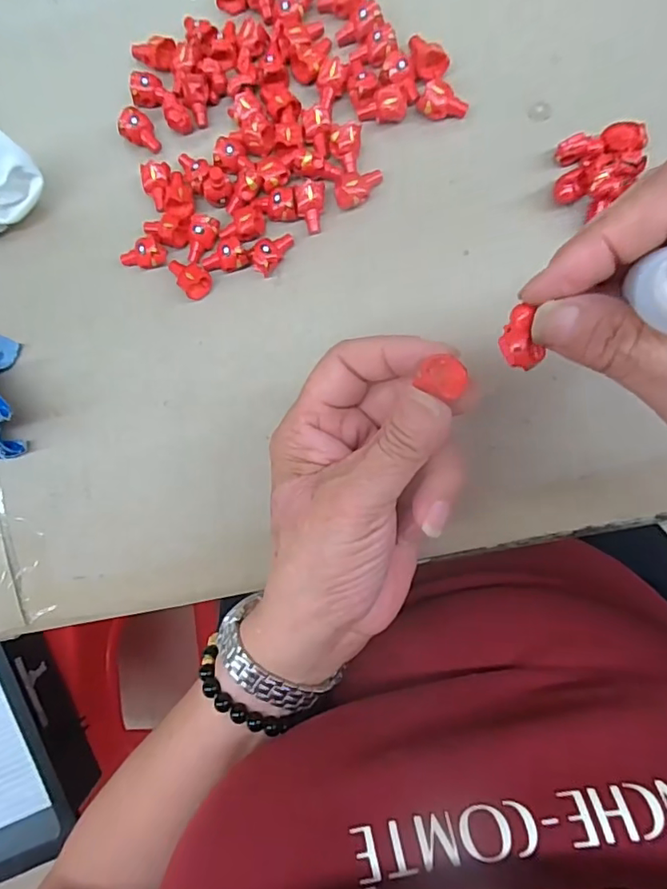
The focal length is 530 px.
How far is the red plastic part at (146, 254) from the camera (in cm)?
29.8
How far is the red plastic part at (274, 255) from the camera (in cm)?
28.9
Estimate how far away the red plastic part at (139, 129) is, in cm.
30.1
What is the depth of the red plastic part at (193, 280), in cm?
29.5
